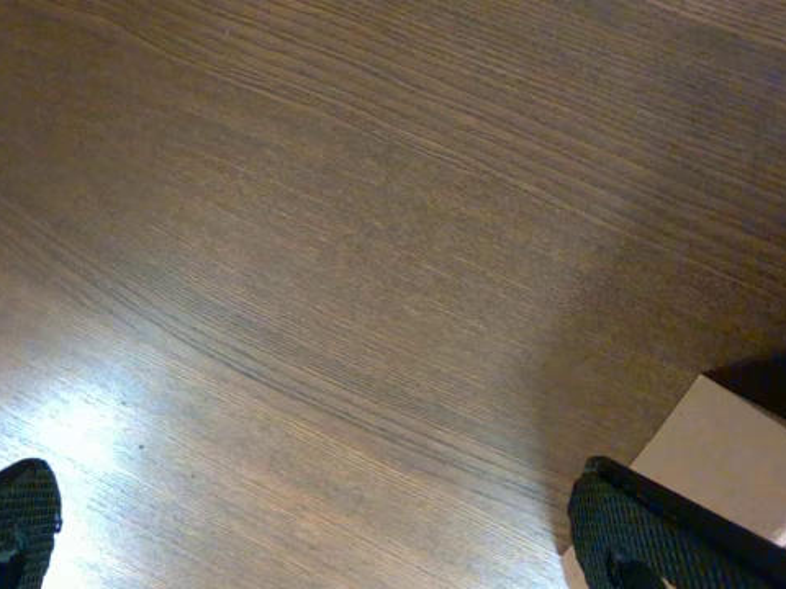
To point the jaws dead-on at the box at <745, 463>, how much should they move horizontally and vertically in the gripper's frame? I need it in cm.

right: 17.3; down: 8.4

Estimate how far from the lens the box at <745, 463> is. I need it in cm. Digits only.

21.5

